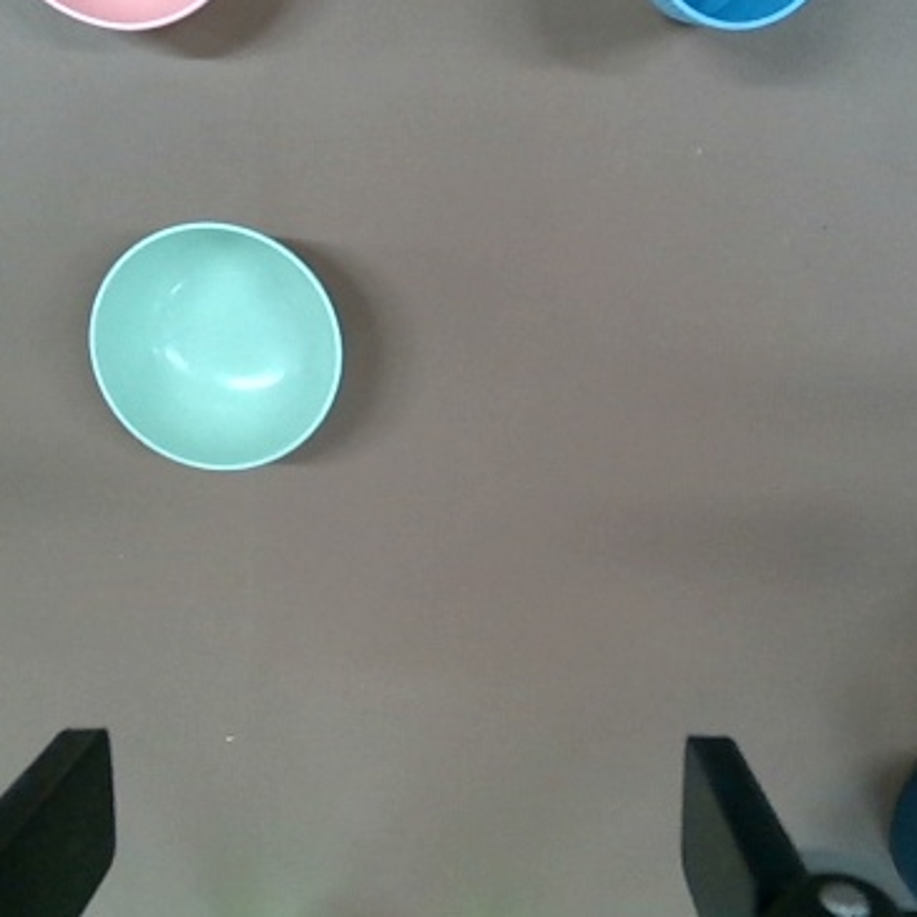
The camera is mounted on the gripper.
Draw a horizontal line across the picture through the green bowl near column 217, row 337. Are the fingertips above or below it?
The fingertips appear below the green bowl near column 217, row 337 in the picture.

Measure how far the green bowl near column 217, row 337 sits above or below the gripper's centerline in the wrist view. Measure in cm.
Just 5.1 cm up.

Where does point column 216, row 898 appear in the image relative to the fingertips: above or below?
Point column 216, row 898 appears below the fingertips in the image.

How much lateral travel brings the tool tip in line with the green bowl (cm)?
For the green bowl: 13.4 cm to the left.

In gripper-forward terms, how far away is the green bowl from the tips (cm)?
About 41.6 cm, forward only.

